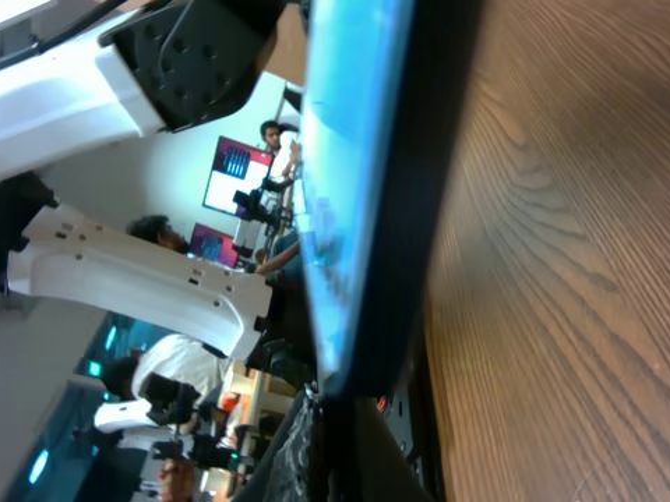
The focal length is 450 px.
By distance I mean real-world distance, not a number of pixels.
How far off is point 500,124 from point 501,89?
0.05 metres

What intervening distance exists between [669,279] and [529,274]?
0.11 metres

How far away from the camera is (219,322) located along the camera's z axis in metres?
0.38

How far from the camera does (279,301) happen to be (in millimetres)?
390

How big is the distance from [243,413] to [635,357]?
1417mm

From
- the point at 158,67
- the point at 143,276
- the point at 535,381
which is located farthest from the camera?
the point at 143,276

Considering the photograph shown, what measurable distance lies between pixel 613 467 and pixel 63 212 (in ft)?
1.31

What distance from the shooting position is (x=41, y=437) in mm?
3635

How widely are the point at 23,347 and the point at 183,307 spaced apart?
4159 mm

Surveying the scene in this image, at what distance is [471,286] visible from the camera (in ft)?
1.34

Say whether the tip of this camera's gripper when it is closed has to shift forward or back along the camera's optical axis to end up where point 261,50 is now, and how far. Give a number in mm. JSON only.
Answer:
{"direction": "forward", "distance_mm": 119}

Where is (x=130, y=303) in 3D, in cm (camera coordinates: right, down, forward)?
(-16.4, 4.2, 36.7)

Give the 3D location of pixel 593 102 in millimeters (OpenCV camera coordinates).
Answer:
(193, -111, 329)

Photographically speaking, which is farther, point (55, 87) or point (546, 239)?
point (546, 239)

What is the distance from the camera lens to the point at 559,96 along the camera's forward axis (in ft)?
1.23

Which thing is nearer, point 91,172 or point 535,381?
point 535,381

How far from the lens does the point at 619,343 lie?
0.24 m

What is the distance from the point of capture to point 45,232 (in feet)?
1.11

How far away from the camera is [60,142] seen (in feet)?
0.88

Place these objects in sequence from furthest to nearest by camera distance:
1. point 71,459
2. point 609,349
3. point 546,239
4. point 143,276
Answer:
1. point 71,459
2. point 143,276
3. point 546,239
4. point 609,349

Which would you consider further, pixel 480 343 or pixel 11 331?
pixel 11 331

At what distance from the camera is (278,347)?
0.38m

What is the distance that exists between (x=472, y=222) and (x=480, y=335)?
127 millimetres

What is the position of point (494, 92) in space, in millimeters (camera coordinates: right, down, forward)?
(177, -175, 494)

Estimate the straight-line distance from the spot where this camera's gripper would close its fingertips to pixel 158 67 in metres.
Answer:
0.20

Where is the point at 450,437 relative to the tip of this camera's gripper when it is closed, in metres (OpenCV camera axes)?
(0.091, 0.116, 0.268)

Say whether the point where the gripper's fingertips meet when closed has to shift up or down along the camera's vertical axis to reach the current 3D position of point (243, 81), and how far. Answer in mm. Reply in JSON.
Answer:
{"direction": "up", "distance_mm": 119}
